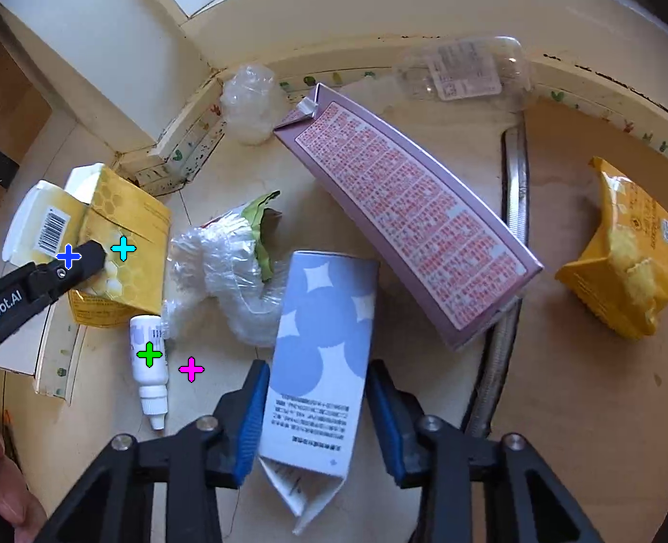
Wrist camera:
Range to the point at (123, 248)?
Maybe 146 mm.
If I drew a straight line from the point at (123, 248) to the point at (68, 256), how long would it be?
Close to 47 mm.
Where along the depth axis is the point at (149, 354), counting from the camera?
144 mm from the camera.
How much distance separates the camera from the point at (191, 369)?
It's 155 mm away.
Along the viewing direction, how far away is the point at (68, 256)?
Around 99 mm.
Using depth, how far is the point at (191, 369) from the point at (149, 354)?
Best guess: 28 mm.
